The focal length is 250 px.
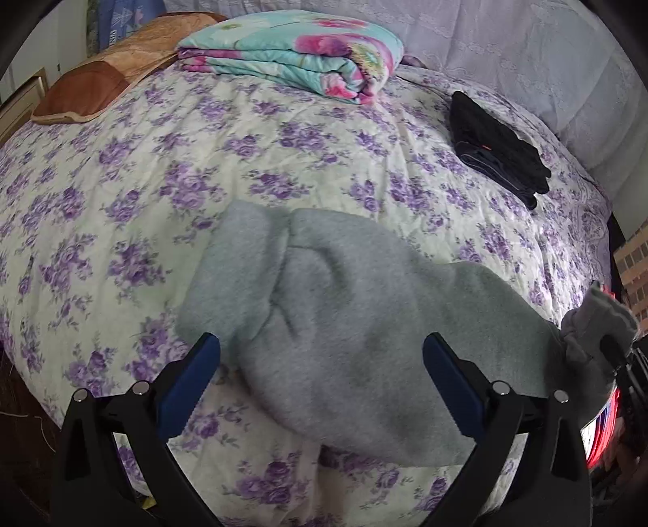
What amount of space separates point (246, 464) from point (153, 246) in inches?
7.33

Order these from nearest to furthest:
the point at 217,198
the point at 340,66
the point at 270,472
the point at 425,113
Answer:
the point at 270,472, the point at 217,198, the point at 340,66, the point at 425,113

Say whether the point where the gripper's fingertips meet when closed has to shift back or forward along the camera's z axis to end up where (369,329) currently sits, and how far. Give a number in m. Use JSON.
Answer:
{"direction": "forward", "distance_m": 0.033}

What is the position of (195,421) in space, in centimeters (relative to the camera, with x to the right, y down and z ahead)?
(-8.5, 10.5, 12.9)

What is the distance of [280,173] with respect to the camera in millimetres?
254

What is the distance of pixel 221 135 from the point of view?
0.263 meters

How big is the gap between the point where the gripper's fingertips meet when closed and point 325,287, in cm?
2.6

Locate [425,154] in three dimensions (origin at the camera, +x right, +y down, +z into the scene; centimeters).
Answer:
(17.7, -18.8, 36.1)

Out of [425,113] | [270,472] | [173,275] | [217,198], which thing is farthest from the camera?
[425,113]

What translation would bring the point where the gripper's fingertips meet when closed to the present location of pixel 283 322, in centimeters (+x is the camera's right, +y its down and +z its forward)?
(-2.0, -0.5, 0.1)

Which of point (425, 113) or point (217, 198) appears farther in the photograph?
point (425, 113)

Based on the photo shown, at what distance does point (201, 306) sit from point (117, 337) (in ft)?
0.327

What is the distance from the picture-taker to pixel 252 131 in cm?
27.8

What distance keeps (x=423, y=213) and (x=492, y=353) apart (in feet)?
0.607

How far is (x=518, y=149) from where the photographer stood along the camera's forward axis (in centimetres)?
38.4

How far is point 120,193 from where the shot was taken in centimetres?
19.4

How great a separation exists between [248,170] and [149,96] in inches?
11.44

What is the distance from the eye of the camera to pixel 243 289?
12.6 centimetres

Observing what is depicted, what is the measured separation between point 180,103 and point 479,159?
54.8cm

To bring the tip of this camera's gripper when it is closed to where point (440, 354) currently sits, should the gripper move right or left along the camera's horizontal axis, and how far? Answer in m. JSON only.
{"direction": "right", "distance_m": 0.050}

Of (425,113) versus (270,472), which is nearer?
(270,472)

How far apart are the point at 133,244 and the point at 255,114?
0.789ft

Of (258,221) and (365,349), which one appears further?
(365,349)

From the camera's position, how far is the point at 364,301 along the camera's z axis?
156 millimetres

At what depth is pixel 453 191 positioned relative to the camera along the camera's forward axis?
335 millimetres

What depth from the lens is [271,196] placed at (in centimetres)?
23.6

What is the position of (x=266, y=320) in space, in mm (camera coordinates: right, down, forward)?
(-29, 28, 127)
